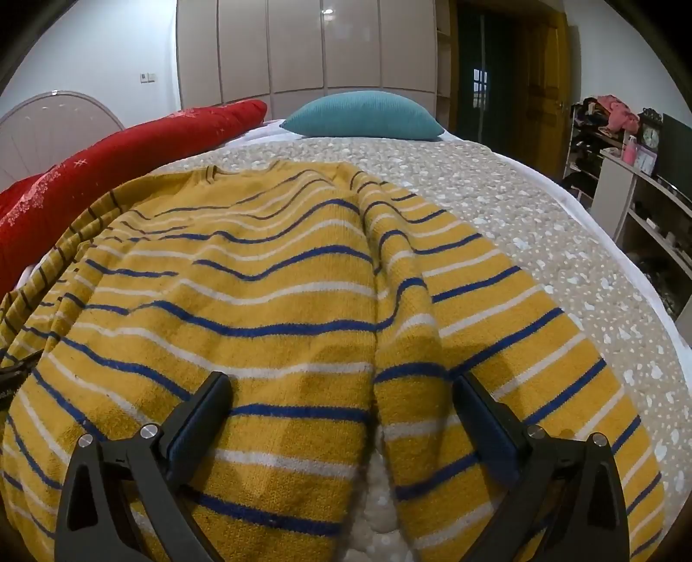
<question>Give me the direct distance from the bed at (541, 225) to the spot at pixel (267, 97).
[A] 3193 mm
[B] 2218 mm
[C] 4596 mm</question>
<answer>[B] 2218 mm</answer>
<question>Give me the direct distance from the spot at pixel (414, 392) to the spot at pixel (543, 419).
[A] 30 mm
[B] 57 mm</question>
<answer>[B] 57 mm</answer>
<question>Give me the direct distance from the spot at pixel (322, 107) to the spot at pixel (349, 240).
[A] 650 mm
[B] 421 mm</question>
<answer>[A] 650 mm</answer>
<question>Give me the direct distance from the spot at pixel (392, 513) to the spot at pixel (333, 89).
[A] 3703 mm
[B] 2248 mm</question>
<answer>[B] 2248 mm</answer>
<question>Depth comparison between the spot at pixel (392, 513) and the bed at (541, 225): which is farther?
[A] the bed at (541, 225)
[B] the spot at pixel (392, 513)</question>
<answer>[A] the bed at (541, 225)</answer>
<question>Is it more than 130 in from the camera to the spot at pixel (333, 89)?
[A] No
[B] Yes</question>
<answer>[A] No</answer>
